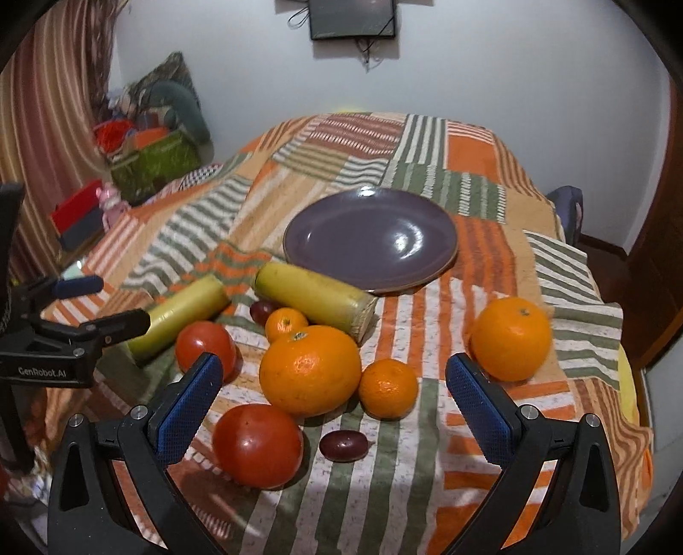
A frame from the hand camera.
Operator: The spot at 485,366 or the spot at 190,247: which one is farther away from the camera? Answer in a sentence.
Robot: The spot at 190,247, it's more distant.
Operator: Guess how far the spot at 555,359 is from the lens. Round it. Tell me briefly.
Robot: Estimated at 16cm.
Operator: How far is the spot at 489,258 from me, looking through this camera? Round it. Answer in a sentence.
Robot: The camera is 24cm from the spot at 489,258.
Operator: Is the spot at 485,232 more than 70cm from where the picture was taken? Answer yes or no.
Robot: No.
Operator: Tell me how far it is between the spot at 239,322 and the spot at 190,351. Round it. Tell me briefly.
Robot: Just about 6cm.
Operator: Judging from the image, how far is the spot at 485,232 from the spot at 485,366? Round it. Tell me briefly.
Robot: 19cm
